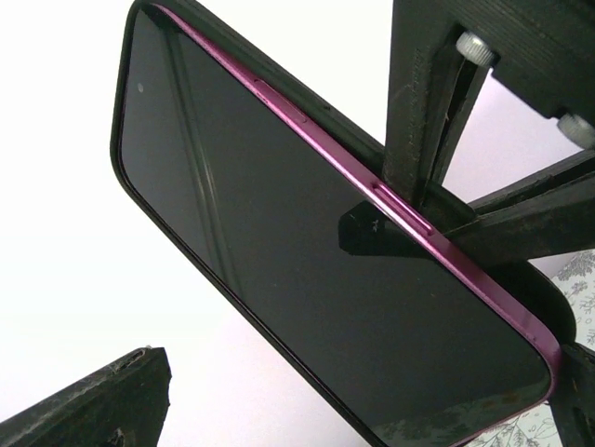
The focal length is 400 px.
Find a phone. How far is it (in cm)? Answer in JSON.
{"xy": [417, 346], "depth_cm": 10.3}
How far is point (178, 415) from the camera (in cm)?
39.6
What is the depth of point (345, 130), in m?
0.101
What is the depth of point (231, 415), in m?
0.414
